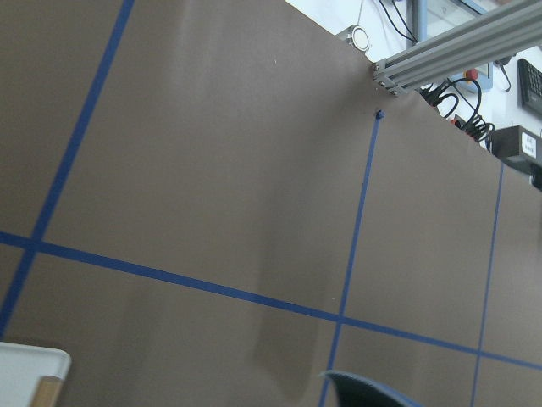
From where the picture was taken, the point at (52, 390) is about 34 cm away.
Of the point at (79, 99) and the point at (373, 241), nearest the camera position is the point at (79, 99).
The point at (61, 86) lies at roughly 38 cm from the camera.
